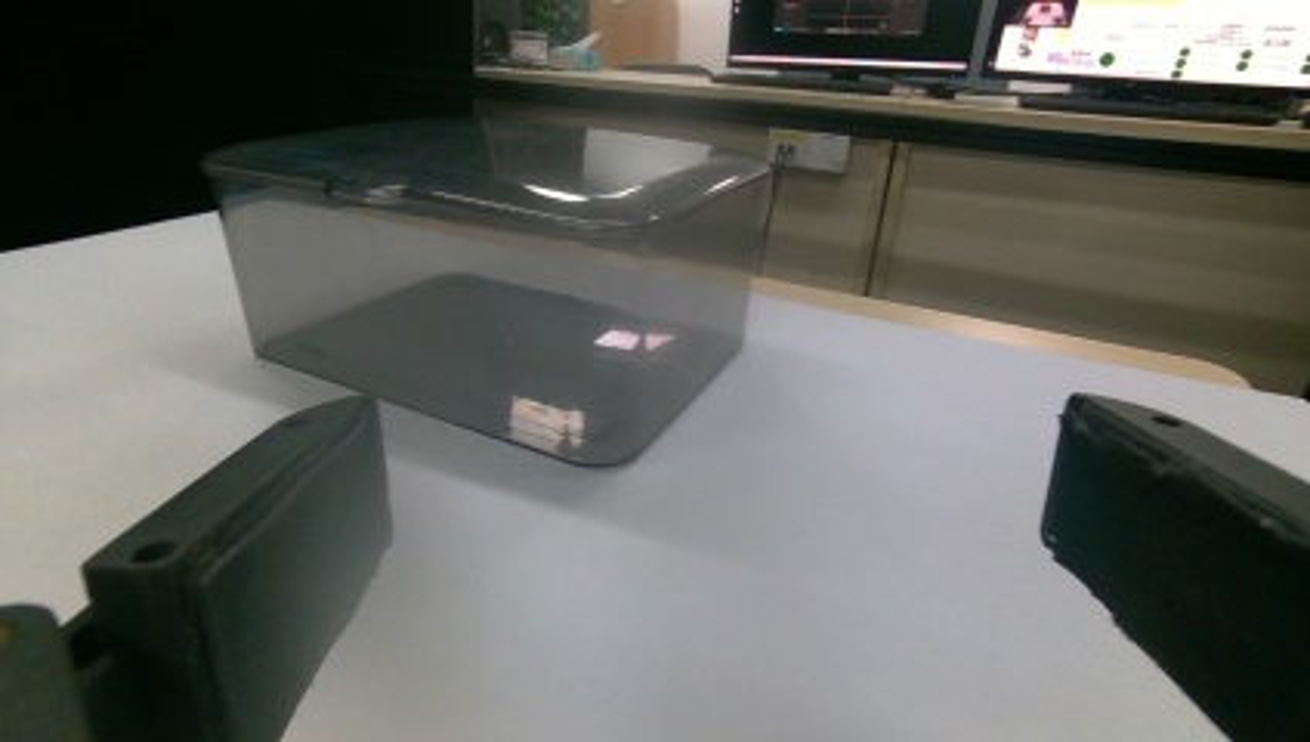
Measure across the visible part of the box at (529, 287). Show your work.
True span: about 24.8 cm
Edges: (231, 245), (741, 318)
Span in the image = sqrt((741 - 231)^2 + (318 - 245)^2) = 515 px
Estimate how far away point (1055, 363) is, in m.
0.376
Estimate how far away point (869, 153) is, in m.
1.408
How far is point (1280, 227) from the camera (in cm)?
119.4
